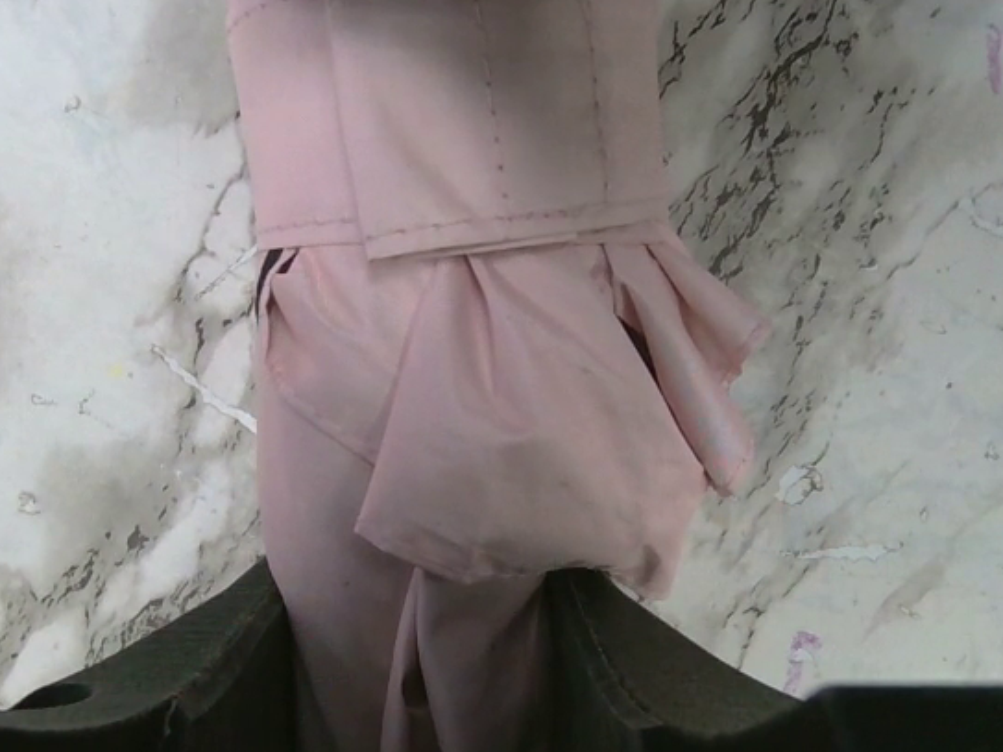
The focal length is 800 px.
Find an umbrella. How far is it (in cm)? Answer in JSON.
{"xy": [490, 416], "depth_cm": 9.1}
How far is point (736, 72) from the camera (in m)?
0.140
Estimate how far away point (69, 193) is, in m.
0.142
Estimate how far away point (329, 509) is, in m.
0.101
